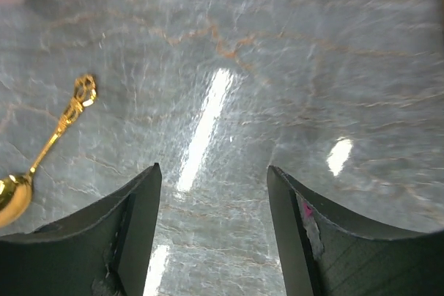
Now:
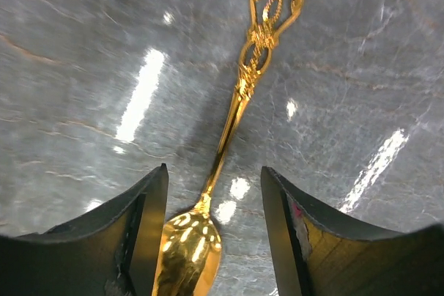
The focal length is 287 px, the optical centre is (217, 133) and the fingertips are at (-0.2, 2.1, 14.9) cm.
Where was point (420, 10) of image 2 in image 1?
[258, 74]
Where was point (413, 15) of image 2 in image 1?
[255, 77]
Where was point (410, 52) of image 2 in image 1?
[259, 99]
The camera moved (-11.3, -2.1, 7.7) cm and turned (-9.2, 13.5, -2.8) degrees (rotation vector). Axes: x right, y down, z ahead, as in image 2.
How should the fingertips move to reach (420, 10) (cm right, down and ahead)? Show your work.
Same point in image 1: (258, 74)
Lens distortion: small
Without the rotation = (258, 74) rotated by (9.2, -13.5, 2.8) degrees = (194, 25)
Parallax in x = 194 - 420 = -226 px
Pixels from centre = 194 - 217 = -23 px
Depth = (focal length · move right - pixels from centre · move ahead) / parallax = (287 · (-11.3) - (-23) · 7.7) / (-226) = (-3243.1 - (-177.1)) / (-226) = -3066 / (-226) = 13.6 cm
Right of the camera ≈ 9.8 cm
Down from the camera ≈ -5.9 cm
Offset = (right, down, depth) - fingertips = (9.8, -5.9, 13.6) - (-0.2, 2.1, 14.9) = (10.0, -8.0, -1.3) cm
If I closed now, would that point be between the fingertips? no
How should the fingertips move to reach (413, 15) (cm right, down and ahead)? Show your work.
Same point in image 1: (255, 77)
Lens distortion: small
Without the rotation = (255, 77) rotated by (9.2, -13.5, 2.8) degrees = (191, 28)
Parallax in x = 191 - 413 = -222 px
Pixels from centre = 191 - 217 = -26 px
Depth = (focal length · move right - pixels from centre · move ahead) / parallax = (287 · (-11.3) - (-26) · 7.7) / (-222) = (-3243.1 - (-200.2)) / (-222) = -3042.9 / (-222) = 13.7 cm
Right of the camera ≈ 9.5 cm
Down from the camera ≈ -5.7 cm
Offset = (right, down, depth) - fingertips = (9.5, -5.7, 13.7) - (-0.2, 2.1, 14.9) = (9.7, -7.8, -1.2) cm
If I closed now, would that point be between the fingertips? no
